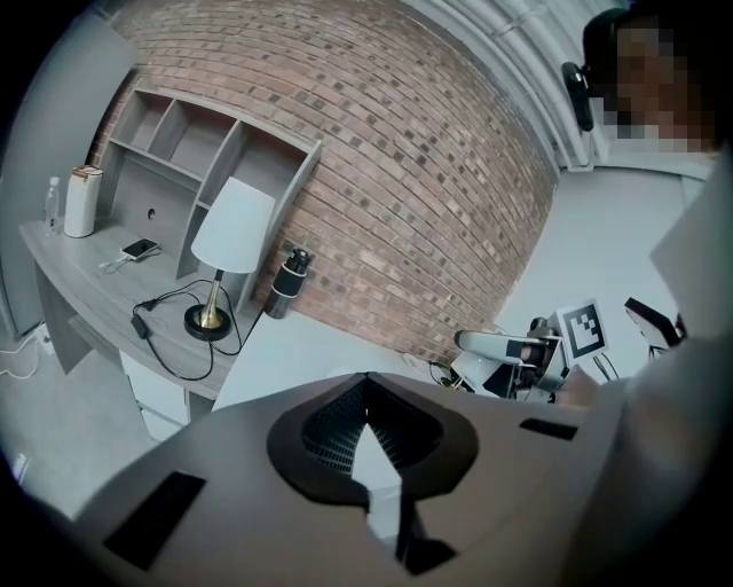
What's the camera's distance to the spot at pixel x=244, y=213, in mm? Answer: Depth: 290 millimeters.
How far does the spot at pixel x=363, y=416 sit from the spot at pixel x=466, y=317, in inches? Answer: About 42.1 inches, straight-line.
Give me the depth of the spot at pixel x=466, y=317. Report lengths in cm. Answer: I'd say 95.9 centimeters.
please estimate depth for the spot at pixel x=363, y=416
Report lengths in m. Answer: 0.099 meters, roughly.
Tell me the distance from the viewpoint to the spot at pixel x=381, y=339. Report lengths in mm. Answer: Depth: 855 millimeters.
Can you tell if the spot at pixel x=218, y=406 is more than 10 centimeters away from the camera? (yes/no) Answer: Yes.
